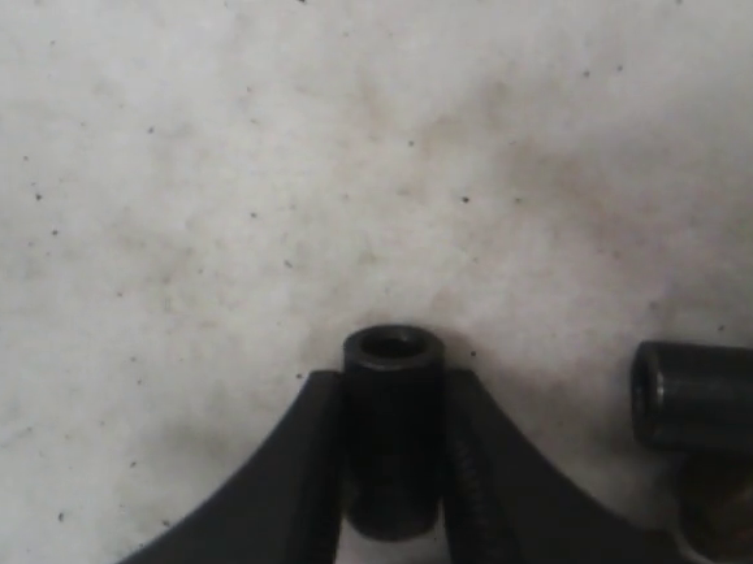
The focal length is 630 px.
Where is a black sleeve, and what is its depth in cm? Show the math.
Pixel: (390, 425)
Edges: (394, 325), (394, 541)
Size in the image = 541 - 325 = 216 px
Real size: about 3.6 cm
Distance = focal length * real size / size in the image = 630 * 3.6 / 216 = 10.5 cm
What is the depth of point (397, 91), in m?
0.110
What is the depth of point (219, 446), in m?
0.129
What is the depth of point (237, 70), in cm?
11.3
